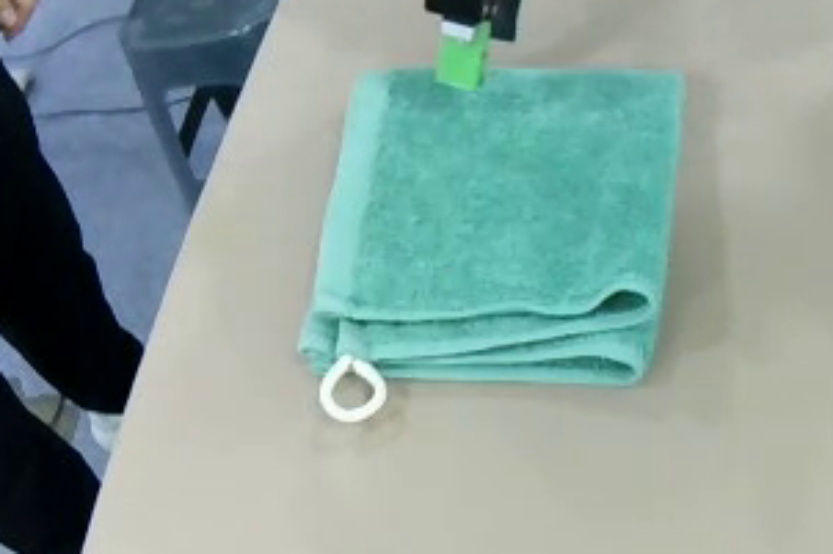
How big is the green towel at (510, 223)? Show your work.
True size ≈ 16.9 cm
Opposite edges: (327, 218), (669, 229)
Size in pixels = √((669 - 327)² + (229 - 218)²) = 342 px
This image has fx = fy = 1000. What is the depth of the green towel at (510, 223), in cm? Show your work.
Depth = focal length · true size / size in pixels = 1000 · 16.9 / 342 = 49.4 cm
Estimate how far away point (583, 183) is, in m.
0.497
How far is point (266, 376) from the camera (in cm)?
47.3
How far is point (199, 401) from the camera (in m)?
0.471
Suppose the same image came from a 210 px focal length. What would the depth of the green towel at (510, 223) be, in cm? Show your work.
Depth = focal length · true size / size in pixels = 210 · 16.9 / 342 = 10.4 cm
